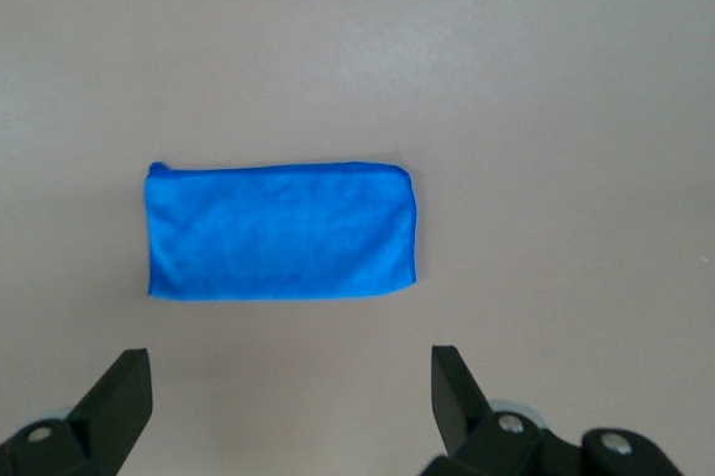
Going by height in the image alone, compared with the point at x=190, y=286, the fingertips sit lower.
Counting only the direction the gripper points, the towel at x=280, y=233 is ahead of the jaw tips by 36 cm.
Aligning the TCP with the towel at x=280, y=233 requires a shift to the left.
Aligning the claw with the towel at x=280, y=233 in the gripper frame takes 3 cm to the left and 4 cm down.
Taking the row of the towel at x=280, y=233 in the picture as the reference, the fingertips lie below it.
